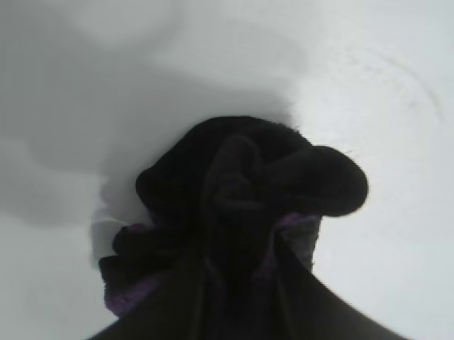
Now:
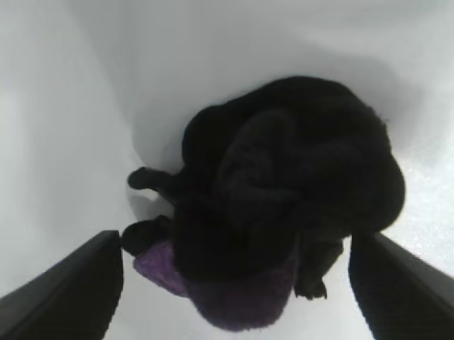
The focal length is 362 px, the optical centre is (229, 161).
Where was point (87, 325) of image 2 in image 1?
on the gripper
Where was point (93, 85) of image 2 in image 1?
out of view
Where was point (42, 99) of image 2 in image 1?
out of view
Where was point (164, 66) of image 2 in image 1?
out of view
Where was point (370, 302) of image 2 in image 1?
on the gripper
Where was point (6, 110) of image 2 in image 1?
out of view
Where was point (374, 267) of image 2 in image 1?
on the gripper
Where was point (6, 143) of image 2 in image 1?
out of view
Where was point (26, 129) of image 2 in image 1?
out of view
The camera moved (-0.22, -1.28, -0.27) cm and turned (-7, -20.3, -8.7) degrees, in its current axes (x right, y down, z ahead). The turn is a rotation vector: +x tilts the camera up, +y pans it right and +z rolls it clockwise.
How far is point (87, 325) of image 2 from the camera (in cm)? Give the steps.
In image 1: it moves with the camera, so can't triangulate
Estimated depth ≈ 9.6 cm
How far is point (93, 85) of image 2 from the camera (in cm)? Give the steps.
In image 1: out of view, so can't triangulate
Estimated depth ≈ 15.8 cm
